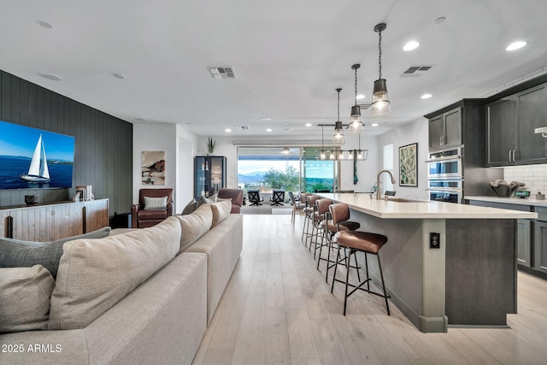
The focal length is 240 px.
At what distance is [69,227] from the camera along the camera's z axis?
4031 mm

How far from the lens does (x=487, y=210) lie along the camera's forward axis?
1.98 m

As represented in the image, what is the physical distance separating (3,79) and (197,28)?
3251mm

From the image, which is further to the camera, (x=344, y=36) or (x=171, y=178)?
(x=171, y=178)

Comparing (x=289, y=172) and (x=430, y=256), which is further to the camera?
(x=289, y=172)

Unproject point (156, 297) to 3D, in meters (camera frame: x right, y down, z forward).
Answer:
(-0.52, 0.51, 1.07)

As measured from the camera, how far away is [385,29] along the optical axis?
2.46 m

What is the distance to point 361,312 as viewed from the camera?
2100 mm

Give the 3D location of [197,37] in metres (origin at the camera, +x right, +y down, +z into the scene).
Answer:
(-0.83, -1.59, 2.61)

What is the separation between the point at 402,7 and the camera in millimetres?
2145

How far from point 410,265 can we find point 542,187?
3.12 m

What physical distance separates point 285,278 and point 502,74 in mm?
4304

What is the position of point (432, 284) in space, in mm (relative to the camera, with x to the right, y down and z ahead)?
(1243, 793, 1865)

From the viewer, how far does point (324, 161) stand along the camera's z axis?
350 inches

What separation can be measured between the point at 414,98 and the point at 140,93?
202 inches

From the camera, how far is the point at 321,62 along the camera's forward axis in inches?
125

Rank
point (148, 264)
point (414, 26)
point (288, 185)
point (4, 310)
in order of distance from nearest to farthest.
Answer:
point (4, 310)
point (148, 264)
point (414, 26)
point (288, 185)

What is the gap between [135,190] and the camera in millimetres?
6738

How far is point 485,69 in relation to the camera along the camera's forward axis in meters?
3.38

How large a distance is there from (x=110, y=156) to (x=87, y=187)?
5.14ft

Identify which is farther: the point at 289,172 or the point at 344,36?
the point at 289,172

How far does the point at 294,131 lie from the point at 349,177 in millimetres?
2702

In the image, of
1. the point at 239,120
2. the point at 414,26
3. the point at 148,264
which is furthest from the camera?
the point at 239,120
